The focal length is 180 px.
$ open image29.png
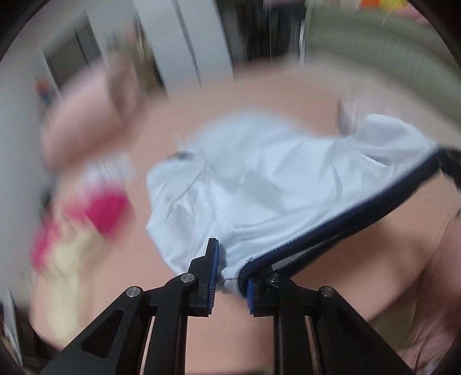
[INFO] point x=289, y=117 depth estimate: 0.488 meters
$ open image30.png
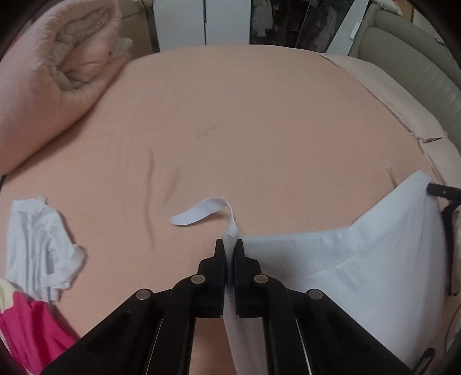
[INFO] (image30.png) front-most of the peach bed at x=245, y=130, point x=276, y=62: the peach bed at x=245, y=130
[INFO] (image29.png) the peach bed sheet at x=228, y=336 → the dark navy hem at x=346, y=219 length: 0.233 meters
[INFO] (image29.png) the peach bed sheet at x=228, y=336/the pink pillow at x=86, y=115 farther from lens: the pink pillow
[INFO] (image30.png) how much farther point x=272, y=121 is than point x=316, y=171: 0.040 meters
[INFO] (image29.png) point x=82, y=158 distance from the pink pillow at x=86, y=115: 0.263 meters
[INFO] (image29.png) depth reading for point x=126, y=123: 0.679 meters
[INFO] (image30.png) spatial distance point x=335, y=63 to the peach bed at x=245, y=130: 0.591 meters
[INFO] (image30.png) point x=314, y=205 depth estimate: 0.186 meters
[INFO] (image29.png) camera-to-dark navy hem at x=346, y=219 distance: 0.092 meters
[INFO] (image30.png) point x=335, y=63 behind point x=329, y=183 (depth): 0.236 meters
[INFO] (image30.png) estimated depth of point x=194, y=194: 0.192 meters
